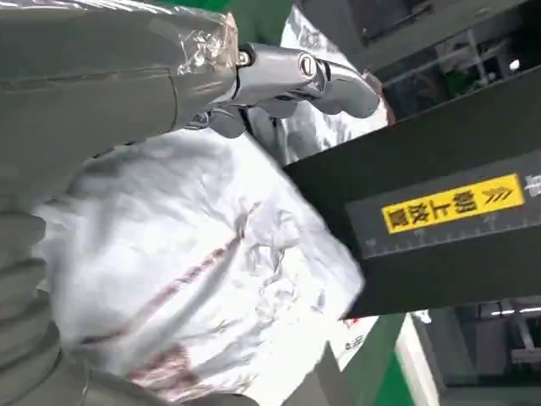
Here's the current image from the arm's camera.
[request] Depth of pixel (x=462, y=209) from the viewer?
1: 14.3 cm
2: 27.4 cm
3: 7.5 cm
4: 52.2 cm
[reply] 2
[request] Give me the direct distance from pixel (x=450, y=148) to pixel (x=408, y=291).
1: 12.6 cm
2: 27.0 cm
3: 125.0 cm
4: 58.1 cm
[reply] 1
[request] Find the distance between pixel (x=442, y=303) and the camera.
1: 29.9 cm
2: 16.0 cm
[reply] 1
